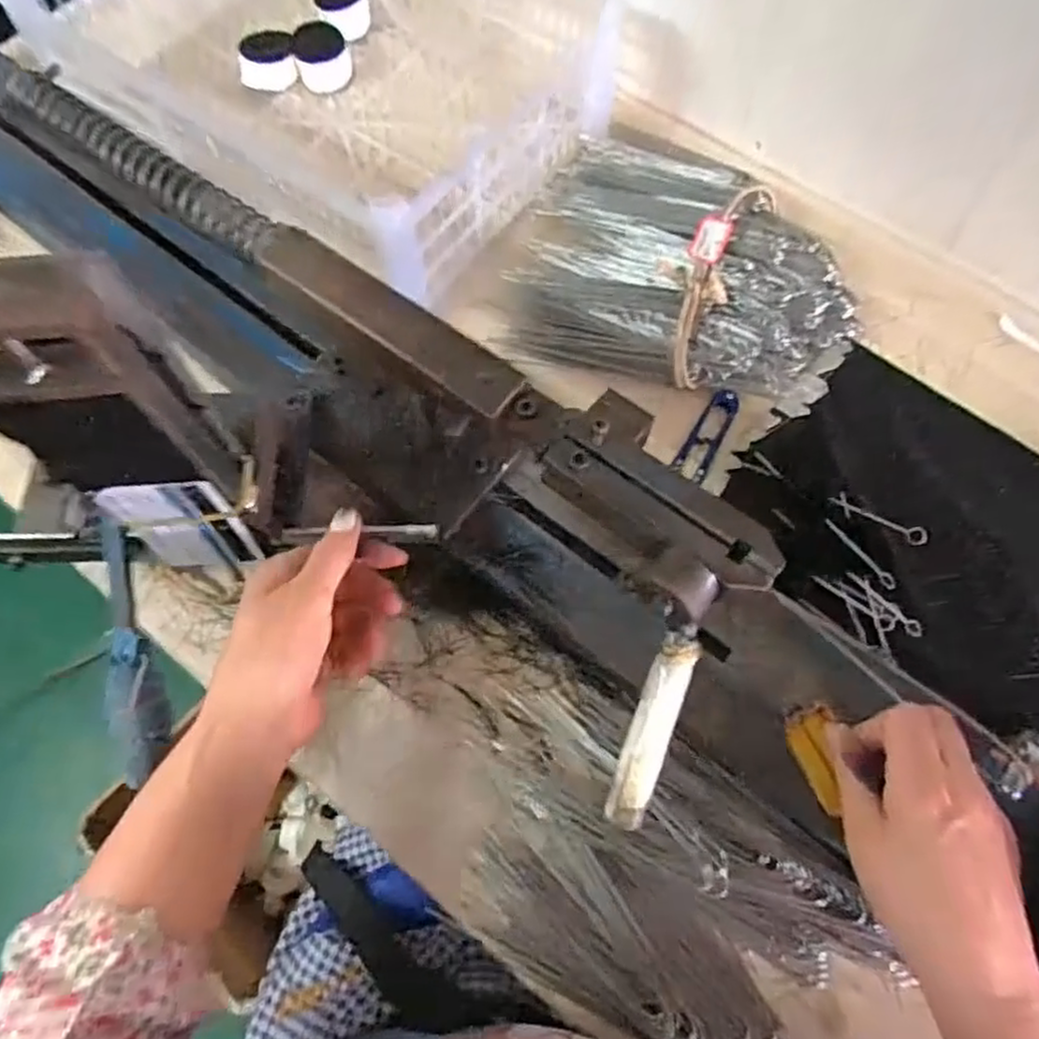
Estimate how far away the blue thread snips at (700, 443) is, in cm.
51.7
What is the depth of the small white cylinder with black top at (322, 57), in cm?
63.5
